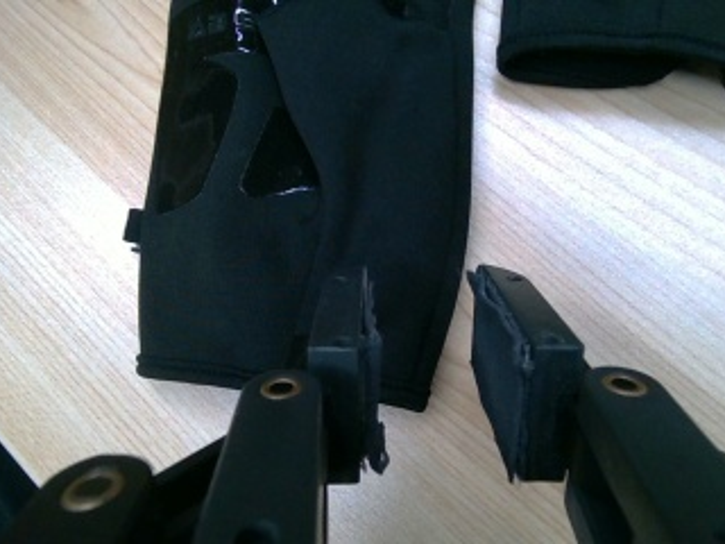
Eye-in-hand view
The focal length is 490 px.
What distance separates point (x=461, y=313) from the black gloves seen at (x=354, y=171) in centimetres?

5.0 cm.

Point (x=35, y=139) — depth in centimetres?

17.2 cm.

Which one is closer to the lens, the black gloves seen at (x=354, y=171) or point (x=125, y=202), in this image?

The black gloves seen at (x=354, y=171).

How far away does point (x=540, y=159) sit from the point where this was shot in centimetres?

14.1 cm.

Which is further into the scene, point (x=354, y=391) or point (x=461, y=313)?

Point (x=461, y=313).

What's the depth to point (x=327, y=245) in centimetres?

13.8 cm.

Determine whether point (x=241, y=119) is positioned at a distance of less than 10 cm from the camera. Write 1 for yes and 0 for no.

0

